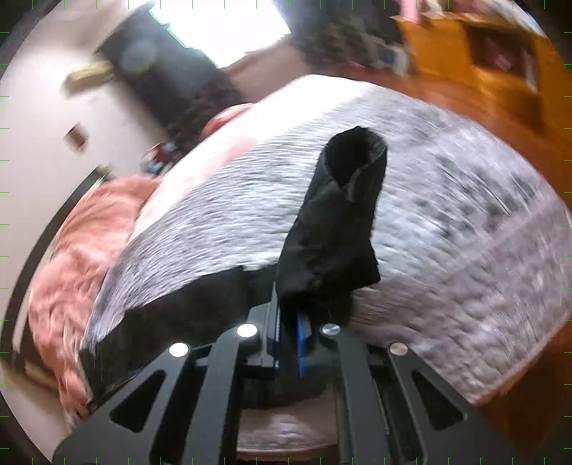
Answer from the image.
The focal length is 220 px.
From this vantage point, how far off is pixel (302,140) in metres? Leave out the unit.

0.546

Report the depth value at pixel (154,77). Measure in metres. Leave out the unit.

2.083

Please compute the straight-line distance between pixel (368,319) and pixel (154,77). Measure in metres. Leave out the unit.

3.608

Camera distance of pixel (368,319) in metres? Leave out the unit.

0.213

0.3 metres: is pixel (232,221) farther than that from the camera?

yes

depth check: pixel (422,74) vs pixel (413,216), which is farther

pixel (422,74)

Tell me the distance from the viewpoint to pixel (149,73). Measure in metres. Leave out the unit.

2.019

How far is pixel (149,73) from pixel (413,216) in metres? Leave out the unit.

3.608

